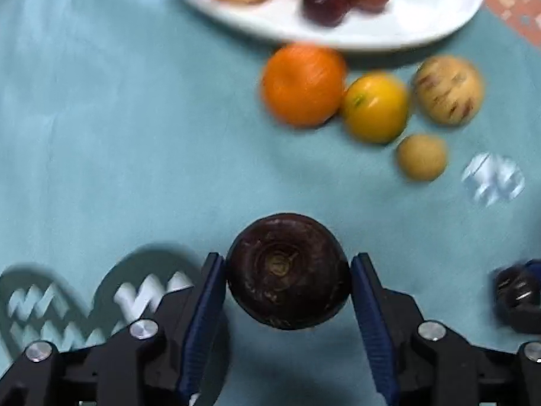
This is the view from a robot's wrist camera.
When it comes to actual width, the wider of the yellow citrus and the small tan fruit at (421,156) is the yellow citrus.
the on-screen vertical direction for getting the dark brown round fruit at (287,279) to the small tan fruit at (421,156) is up
For the striped pale melon to be centred across the width of the image, it must move to the left.
Toward the yellow citrus, the dark brown round fruit at (287,279) must move in the image in this vertical direction: up.
The way the dark brown round fruit at (287,279) must go, vertically in the frame, to land at the striped pale melon is up.
